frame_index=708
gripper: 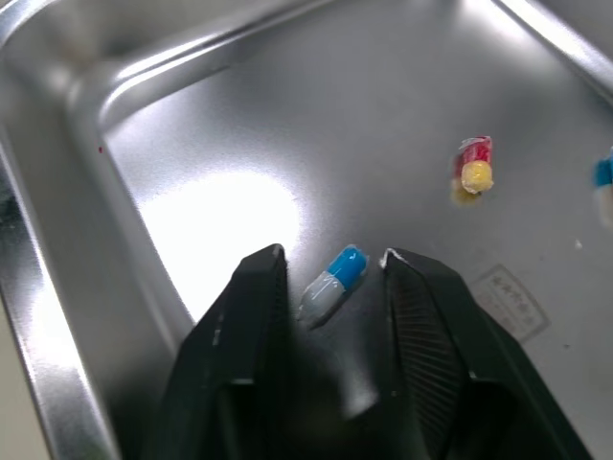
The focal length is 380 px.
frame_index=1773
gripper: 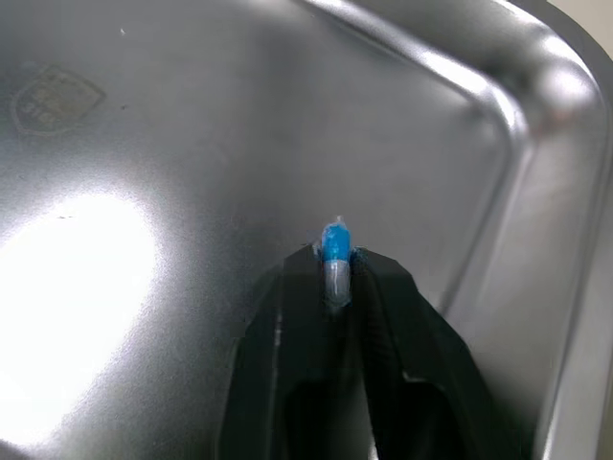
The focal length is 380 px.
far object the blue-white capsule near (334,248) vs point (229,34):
point (229,34)
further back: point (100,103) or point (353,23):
point (353,23)
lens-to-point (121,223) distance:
10.2cm
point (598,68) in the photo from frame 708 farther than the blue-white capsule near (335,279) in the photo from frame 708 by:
2.9cm
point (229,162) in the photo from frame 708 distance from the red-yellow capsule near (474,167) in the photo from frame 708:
7.5cm
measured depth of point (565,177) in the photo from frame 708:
11.9cm
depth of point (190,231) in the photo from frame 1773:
10.5cm
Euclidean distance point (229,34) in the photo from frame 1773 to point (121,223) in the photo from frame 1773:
8.2cm
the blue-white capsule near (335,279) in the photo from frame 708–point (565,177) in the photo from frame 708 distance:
8.5cm
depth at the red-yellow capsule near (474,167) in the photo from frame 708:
11.0cm
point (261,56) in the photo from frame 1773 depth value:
13.5cm
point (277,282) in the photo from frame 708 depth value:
8.0cm
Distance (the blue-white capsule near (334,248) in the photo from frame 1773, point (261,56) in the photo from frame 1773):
8.1cm
